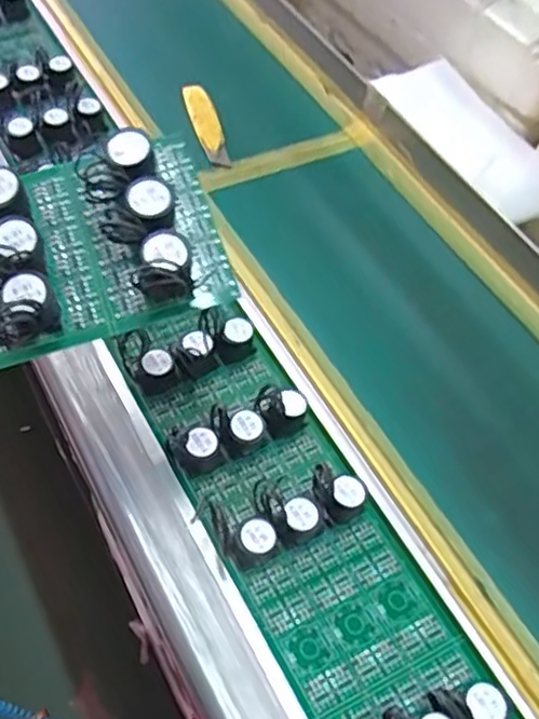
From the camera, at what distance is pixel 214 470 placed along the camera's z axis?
0.445 metres

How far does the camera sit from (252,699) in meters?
0.362

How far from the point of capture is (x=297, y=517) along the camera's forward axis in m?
0.410

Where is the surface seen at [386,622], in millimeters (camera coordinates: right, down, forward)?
(67, 158, 409)

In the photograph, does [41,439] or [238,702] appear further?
[41,439]

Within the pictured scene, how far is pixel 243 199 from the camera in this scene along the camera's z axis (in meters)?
0.603

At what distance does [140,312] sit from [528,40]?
50.6 cm

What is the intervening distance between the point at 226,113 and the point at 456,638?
2.113 feet

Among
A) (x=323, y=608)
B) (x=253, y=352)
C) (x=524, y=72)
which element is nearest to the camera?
(x=323, y=608)

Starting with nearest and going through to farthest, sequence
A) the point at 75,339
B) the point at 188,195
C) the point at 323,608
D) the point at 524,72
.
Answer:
1. the point at 75,339
2. the point at 188,195
3. the point at 323,608
4. the point at 524,72

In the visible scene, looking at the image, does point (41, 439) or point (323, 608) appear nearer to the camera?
point (323, 608)

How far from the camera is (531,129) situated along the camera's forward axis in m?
0.685

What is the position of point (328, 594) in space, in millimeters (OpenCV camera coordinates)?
(34, 144, 413)

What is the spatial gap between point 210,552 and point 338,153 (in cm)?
36.7

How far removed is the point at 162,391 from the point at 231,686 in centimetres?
20.0

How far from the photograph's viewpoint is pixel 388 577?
0.426m

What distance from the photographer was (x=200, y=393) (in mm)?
479

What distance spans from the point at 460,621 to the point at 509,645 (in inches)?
1.09

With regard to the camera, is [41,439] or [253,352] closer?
[253,352]

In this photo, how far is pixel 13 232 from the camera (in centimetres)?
32.1

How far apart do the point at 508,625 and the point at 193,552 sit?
18.5cm

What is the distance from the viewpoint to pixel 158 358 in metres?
0.454

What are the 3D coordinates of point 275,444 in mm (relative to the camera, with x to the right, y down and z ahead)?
(2, 59, 462)
